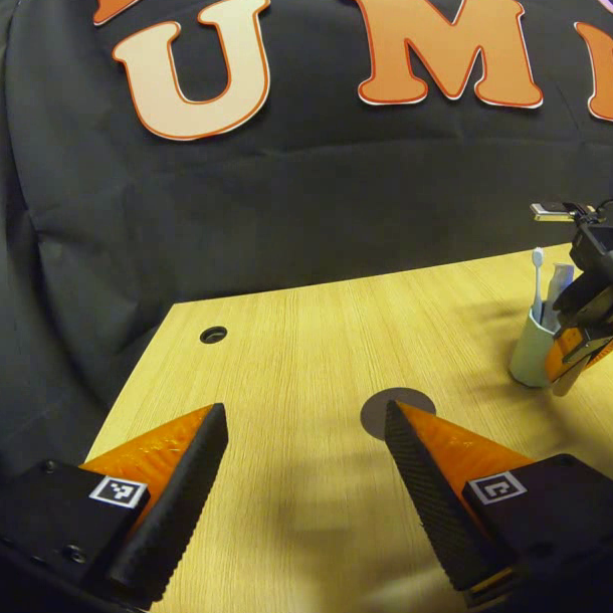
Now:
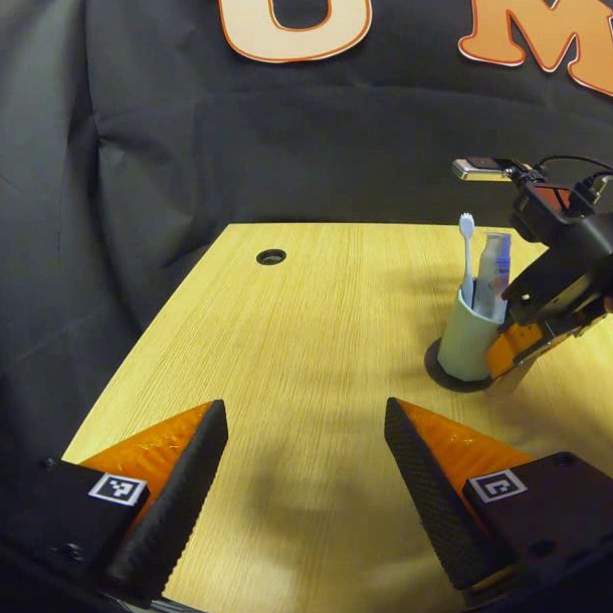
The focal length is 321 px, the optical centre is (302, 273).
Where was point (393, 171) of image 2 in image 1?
[316, 233]
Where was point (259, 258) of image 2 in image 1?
[203, 337]
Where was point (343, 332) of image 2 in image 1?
[285, 401]
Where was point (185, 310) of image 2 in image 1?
[140, 394]
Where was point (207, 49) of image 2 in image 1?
[124, 129]
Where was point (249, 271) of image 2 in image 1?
[195, 351]
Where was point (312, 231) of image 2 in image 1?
[250, 303]
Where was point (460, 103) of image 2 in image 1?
[370, 153]
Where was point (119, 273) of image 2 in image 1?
[78, 360]
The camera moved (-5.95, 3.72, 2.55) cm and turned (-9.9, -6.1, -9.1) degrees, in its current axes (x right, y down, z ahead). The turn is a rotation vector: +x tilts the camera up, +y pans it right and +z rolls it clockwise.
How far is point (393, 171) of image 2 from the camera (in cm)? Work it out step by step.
Match in image 1: (316, 233)
Lens distortion: too large to triangulate
Estimated depth ≈ 58.2 cm
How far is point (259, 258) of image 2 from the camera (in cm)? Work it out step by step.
Match in image 1: (203, 337)
Lens distortion: too large to triangulate
Estimated depth ≈ 59.5 cm
